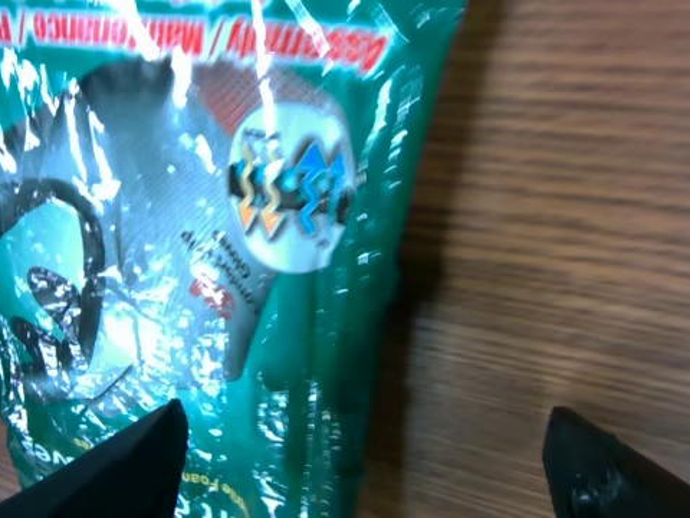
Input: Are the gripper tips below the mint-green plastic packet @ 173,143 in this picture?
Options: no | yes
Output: yes
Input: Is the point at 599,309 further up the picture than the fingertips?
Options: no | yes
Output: yes
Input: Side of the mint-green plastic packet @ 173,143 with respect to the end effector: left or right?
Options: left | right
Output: left
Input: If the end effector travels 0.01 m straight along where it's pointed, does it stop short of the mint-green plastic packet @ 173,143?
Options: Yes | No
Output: Yes
